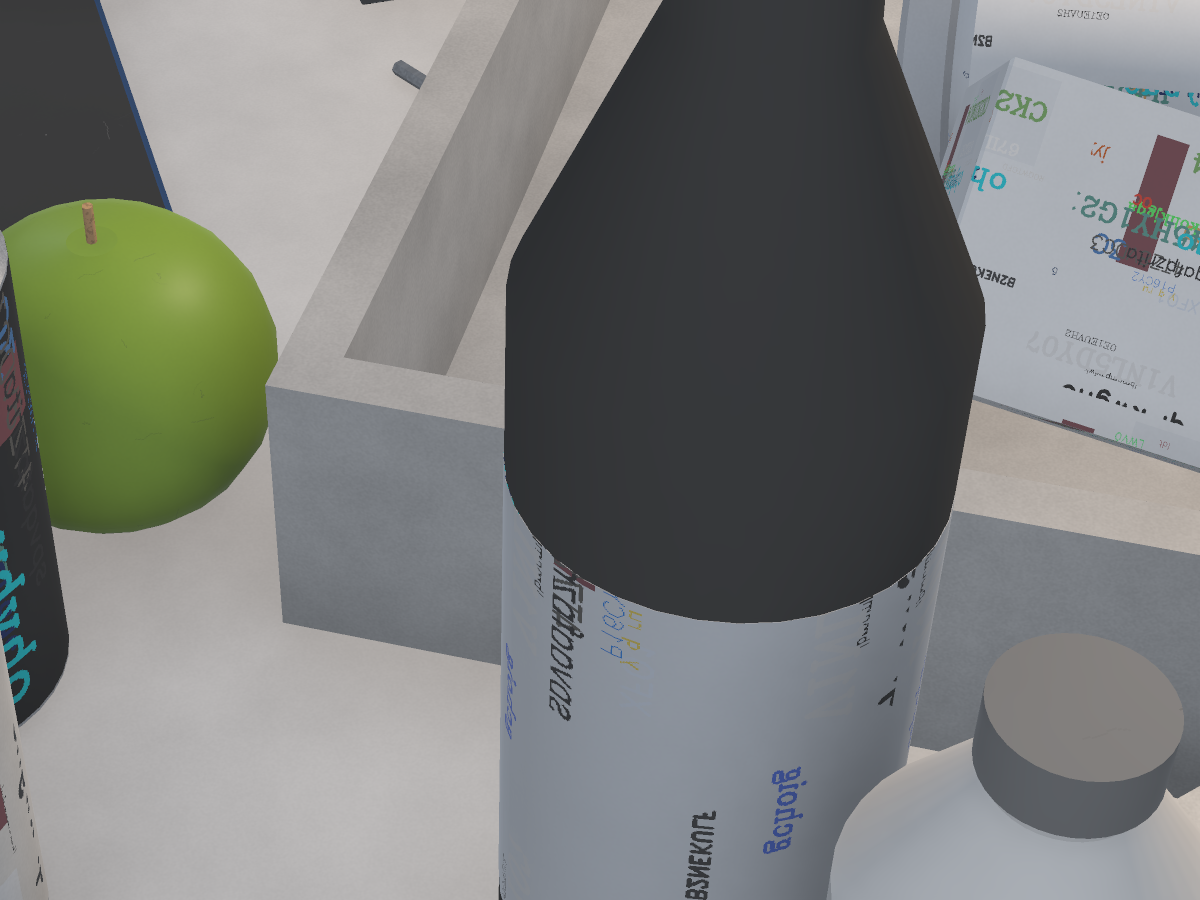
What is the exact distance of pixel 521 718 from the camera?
428 millimetres

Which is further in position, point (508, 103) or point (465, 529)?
point (508, 103)

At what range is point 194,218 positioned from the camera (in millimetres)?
703

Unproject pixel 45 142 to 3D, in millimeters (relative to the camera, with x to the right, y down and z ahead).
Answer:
(-163, -90, 714)

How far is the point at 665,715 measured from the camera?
39.8cm

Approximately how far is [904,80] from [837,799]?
5.12 inches

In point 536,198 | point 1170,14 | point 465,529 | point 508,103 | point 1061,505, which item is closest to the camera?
point 1061,505

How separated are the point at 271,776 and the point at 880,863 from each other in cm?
20.0

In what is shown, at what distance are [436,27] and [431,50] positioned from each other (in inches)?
0.54

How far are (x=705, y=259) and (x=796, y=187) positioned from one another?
1.7cm

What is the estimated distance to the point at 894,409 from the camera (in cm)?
36.2

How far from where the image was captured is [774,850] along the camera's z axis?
0.422 metres

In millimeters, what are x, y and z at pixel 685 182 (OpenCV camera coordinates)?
(12, -38, 348)

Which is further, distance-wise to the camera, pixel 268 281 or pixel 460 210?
pixel 268 281

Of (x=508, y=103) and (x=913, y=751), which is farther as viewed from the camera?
(x=508, y=103)

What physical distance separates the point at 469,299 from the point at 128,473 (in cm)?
13.2

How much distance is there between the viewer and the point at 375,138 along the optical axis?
0.736m

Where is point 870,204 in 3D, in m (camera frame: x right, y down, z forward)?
(0.039, -0.035, 0.351)

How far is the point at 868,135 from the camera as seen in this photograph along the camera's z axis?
1.141 feet

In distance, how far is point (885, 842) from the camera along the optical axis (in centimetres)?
39.0

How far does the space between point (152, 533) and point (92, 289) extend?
75 millimetres

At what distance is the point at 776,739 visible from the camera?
401mm

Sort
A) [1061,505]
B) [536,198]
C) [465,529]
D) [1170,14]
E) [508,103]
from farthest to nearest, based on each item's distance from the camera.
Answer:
[536,198], [508,103], [1170,14], [465,529], [1061,505]
